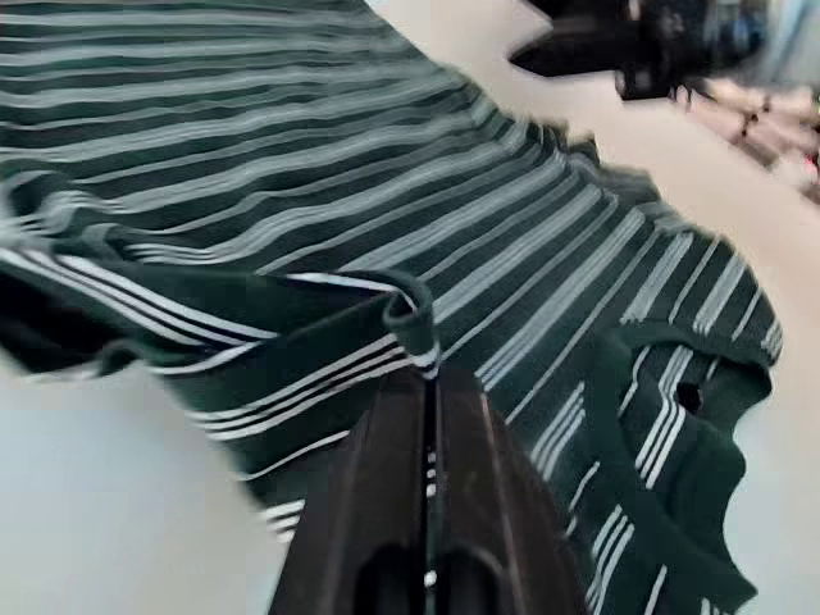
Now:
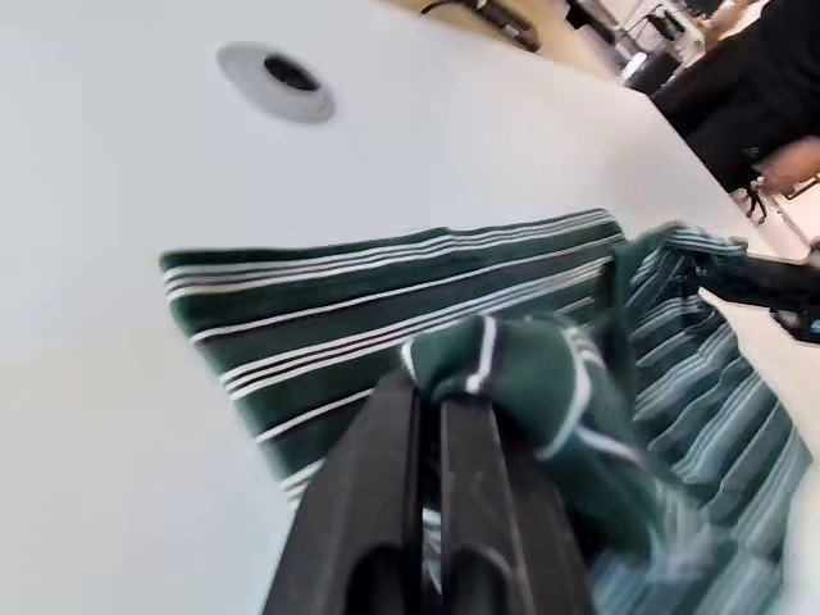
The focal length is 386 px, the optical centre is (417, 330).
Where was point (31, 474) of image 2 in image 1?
out of view
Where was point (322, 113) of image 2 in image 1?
out of view
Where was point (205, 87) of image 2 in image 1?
out of view
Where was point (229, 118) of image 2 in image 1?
out of view
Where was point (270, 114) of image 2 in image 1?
out of view
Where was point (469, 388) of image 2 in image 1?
moved
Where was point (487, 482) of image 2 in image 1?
on the gripper
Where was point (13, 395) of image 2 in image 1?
out of view
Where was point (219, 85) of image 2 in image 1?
out of view
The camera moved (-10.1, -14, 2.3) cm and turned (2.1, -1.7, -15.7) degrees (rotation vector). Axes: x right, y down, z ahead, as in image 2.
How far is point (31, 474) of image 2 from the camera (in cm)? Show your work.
Match in image 1: out of view, so can't triangulate
Depth by eye: about 10.0 cm
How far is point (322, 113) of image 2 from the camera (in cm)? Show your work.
Match in image 1: out of view, so can't triangulate
Depth by eye: about 22.5 cm
